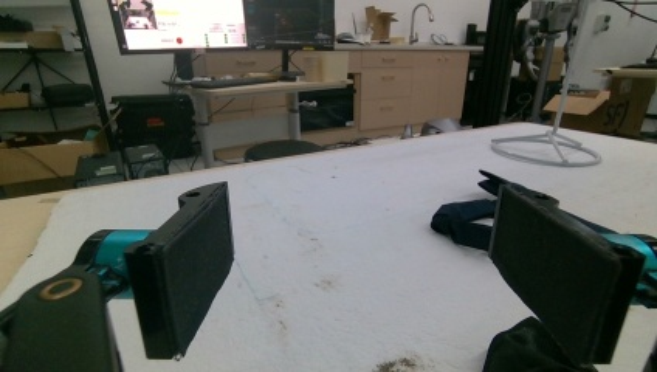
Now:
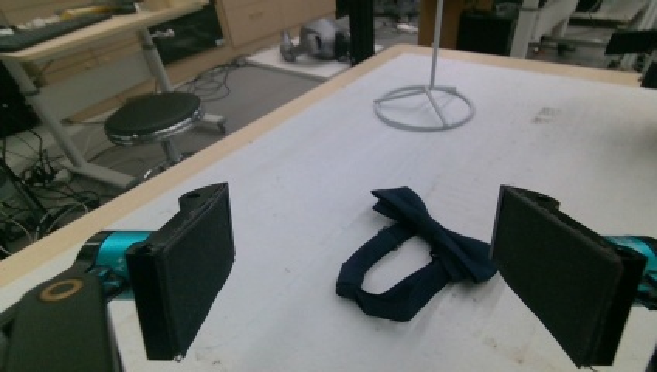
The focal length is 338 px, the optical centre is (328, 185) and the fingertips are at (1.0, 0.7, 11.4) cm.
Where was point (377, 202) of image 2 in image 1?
[484, 180]
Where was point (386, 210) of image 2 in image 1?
[493, 186]
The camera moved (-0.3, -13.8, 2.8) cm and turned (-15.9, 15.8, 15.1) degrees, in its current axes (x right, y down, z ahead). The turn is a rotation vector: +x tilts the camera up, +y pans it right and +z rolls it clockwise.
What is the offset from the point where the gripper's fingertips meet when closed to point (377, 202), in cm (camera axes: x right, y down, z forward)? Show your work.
Match in image 1: (484, 180)
Lens distortion: small
Without the rotation = (484, 180) rotated by (15.9, -15.8, -15.1) degrees = (369, 60)
Disparity in y = 60 - 202 = -142 px
Pixels from centre = 60 - 185 = -125 px
Depth = (focal length · move down - pixels from centre · move ahead) / disparity = (338 · (-13.8) - (-125) · 2.8) / (-142) = (-4664.4 - (-350)) / (-142) = -4314.4 / (-142) = 30.4 cm
Right of the camera = (x - centre x) · depth / focal length = (377 - 328) · 30.4 / 338 = 4.4 cm
Down from the camera = (y - centre y) · depth / focal length = (202 - 185) · 30.4 / 338 = 1.5 cm
Offset = (right, down, depth) - fingertips = (4.4, 1.5, 30.4) - (1.0, 0.7, 11.4) = (3.4, 0.8, 19.0) cm
Is that point where the fingertips would close? no
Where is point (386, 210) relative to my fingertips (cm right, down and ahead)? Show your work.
Match in image 1: (493, 186)
Lens distortion: small
Without the rotation = (493, 186) rotated by (15.9, -15.8, -15.1) degrees = (378, 64)
Disparity in y = 64 - 210 = -146 px
Pixels from centre = 64 - 185 = -121 px
Depth = (focal length · move down - pixels from centre · move ahead) / disparity = (338 · (-13.8) - (-121) · 2.8) / (-146) = (-4664.4 - (-338.8)) / (-146) = -4325.6 / (-146) = 29.6 cm
Right of the camera = (x - centre x) · depth / focal length = (386 - 328) · 29.6 / 338 = 5.1 cm
Down from the camera = (y - centre y) · depth / focal length = (210 - 185) · 29.6 / 338 = 2.2 cm
Offset = (right, down, depth) - fingertips = (5.1, 2.2, 29.6) - (1.0, 0.7, 11.4) = (4.1, 1.5, 18.2) cm
Is that point where the fingertips would close? no
